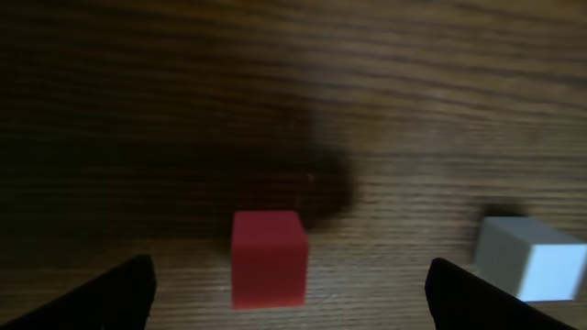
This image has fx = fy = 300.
Question: I'm trying to aim at the red cube at [267, 257] — tell me the sideways and up/down shift. Measure in centimeters.
Answer: left 0.7, then up 0.7

